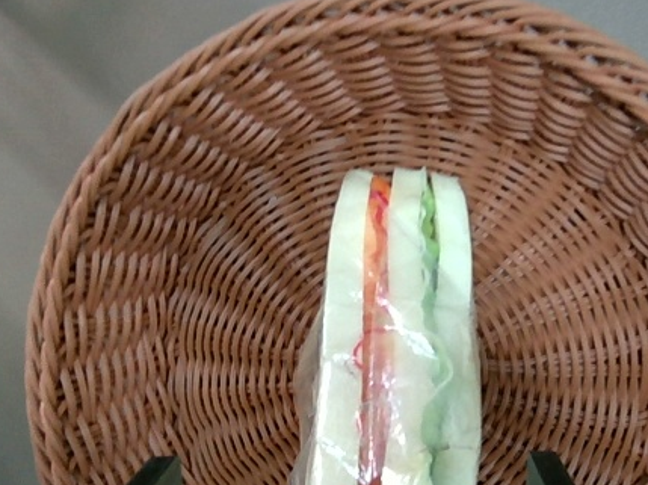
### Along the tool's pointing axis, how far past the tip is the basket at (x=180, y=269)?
11.5 cm

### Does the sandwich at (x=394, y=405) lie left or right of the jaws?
Right

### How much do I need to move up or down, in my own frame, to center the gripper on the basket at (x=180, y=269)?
Up 2.3 cm

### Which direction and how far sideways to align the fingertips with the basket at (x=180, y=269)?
Left 8.7 cm

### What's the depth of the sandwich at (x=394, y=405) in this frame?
16.7 cm

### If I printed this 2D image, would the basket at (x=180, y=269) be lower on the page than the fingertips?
No

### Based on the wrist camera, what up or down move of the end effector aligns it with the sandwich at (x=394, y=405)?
Up 0.7 cm

